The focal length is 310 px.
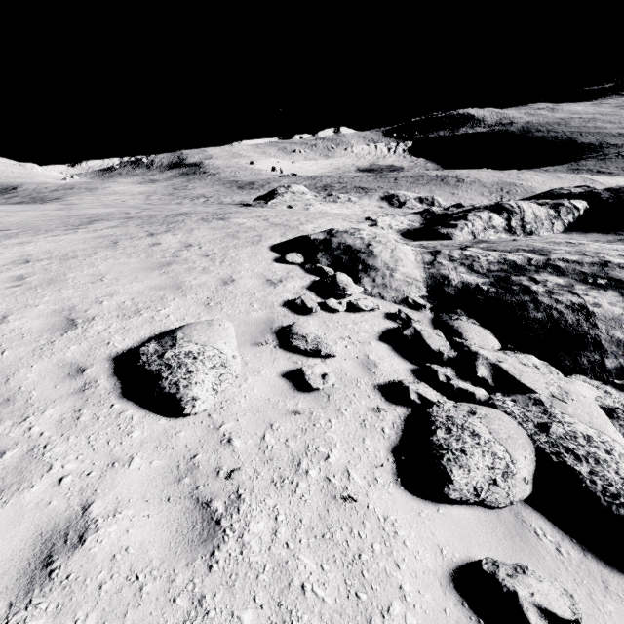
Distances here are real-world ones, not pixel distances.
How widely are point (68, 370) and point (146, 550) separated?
276 centimetres

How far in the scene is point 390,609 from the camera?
7.86ft

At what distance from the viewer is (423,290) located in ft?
28.5

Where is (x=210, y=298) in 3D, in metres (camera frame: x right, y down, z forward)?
(-2.16, -0.28, 6.61)

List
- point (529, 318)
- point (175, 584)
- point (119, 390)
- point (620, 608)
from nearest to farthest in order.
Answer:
point (175, 584) → point (620, 608) → point (119, 390) → point (529, 318)

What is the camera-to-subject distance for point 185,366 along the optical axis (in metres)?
4.06

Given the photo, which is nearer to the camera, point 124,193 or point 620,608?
point 620,608

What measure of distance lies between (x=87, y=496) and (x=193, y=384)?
140 centimetres

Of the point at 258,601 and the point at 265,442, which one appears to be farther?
the point at 265,442

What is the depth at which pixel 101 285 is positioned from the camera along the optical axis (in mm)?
6617

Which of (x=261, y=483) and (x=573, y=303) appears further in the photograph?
(x=573, y=303)

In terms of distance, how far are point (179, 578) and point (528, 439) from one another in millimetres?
4138

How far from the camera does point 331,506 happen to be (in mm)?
3035

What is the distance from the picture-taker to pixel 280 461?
3.38m

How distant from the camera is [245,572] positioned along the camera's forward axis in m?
2.45

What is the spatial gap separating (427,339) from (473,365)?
91 centimetres

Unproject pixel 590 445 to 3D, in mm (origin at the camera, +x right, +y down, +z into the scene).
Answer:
(3501, 1674, 3924)

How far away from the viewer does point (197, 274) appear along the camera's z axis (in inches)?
309

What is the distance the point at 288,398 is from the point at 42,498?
2585 millimetres

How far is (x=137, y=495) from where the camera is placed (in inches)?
111

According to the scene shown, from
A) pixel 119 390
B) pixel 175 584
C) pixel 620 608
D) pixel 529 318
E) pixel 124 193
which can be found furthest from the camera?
pixel 124 193

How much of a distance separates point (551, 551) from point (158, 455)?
3.99m

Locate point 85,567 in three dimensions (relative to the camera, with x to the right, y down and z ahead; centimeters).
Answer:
(-168, 190, 231)
